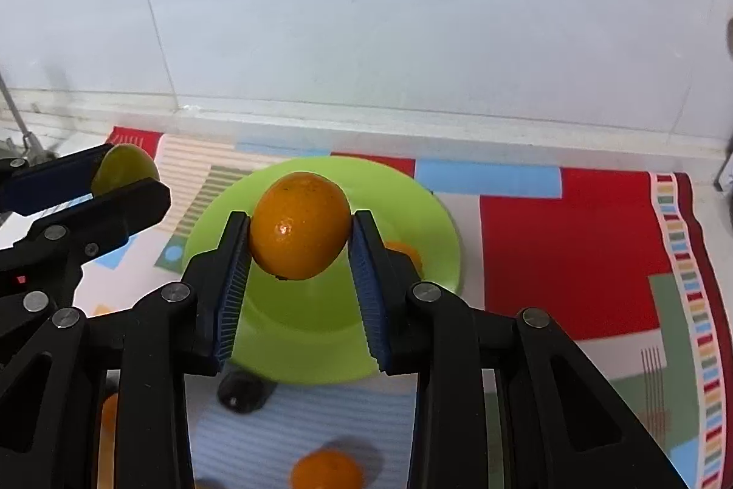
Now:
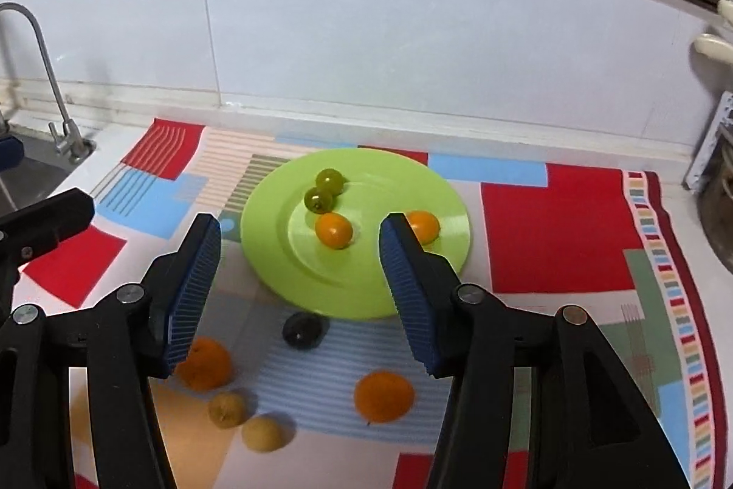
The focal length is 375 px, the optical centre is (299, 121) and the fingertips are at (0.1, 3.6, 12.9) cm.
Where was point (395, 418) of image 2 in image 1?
out of view
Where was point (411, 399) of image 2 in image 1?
[357, 487]
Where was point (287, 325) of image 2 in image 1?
[223, 386]
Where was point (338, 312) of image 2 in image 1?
[283, 373]
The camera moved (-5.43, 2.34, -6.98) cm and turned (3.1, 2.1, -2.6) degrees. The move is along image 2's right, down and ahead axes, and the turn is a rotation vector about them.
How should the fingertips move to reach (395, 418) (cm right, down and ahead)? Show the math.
In image 1: out of view, so can't triangulate
Depth ≈ 17.9 cm
Right of the camera ≈ 6.2 cm
Down from the camera ≈ 19.1 cm
Offset = (right, down, depth) - fingertips = (6.2, 19.1, 17.9) - (0.1, 3.6, 12.9) = (6.1, 15.5, 5.0) cm
If I closed now, would that point be between the fingertips? no
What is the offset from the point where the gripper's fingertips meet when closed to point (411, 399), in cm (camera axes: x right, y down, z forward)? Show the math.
In image 1: (357, 487)
Lens distortion: too large to triangulate
Depth ≈ 18.5 cm
Right of the camera ≈ 7.3 cm
Down from the camera ≈ 18.0 cm
Offset = (right, down, depth) - fingertips = (7.3, 18.0, 18.5) - (0.1, 3.6, 12.9) = (7.2, 14.4, 5.6) cm
If I closed now, would that point be between the fingertips? no
